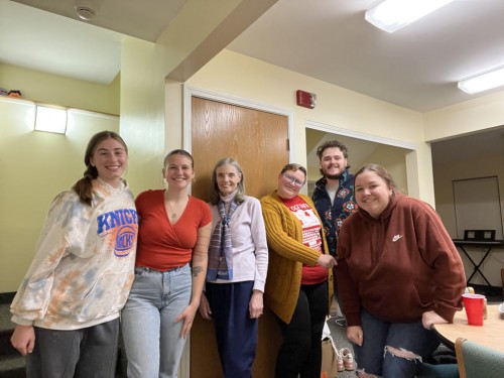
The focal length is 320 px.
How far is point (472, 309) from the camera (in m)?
1.26
